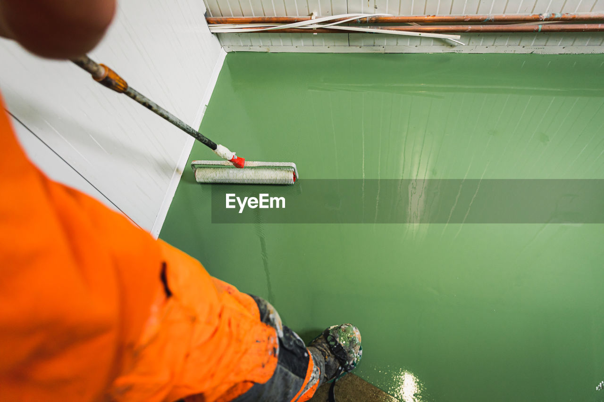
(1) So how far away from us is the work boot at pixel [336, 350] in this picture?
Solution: 32.5 in
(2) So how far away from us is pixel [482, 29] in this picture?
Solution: 53.9 in
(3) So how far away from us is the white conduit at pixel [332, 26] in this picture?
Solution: 56.7 in
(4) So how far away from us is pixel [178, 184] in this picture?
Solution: 47.8 in
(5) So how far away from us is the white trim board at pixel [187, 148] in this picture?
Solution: 50.3 in
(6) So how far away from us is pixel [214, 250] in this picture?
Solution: 42.1 in
